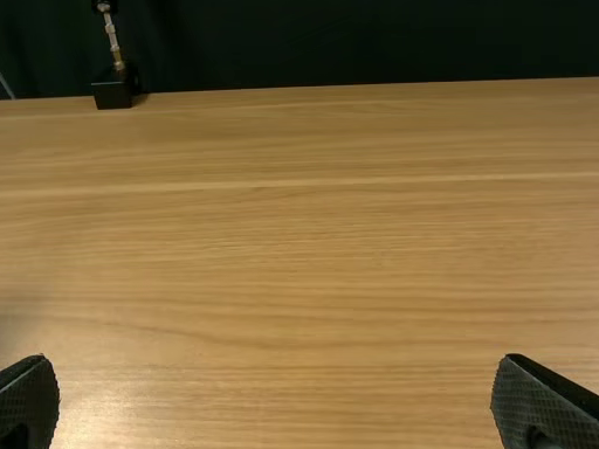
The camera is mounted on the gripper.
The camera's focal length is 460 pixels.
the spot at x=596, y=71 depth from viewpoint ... 676 millimeters.
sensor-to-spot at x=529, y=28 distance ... 645 millimeters.
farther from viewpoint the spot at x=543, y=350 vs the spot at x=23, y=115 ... The spot at x=23, y=115.
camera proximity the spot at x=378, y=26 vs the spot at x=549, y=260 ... The spot at x=549, y=260.
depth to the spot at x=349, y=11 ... 640 millimeters.
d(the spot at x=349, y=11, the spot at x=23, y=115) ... 463 millimeters.
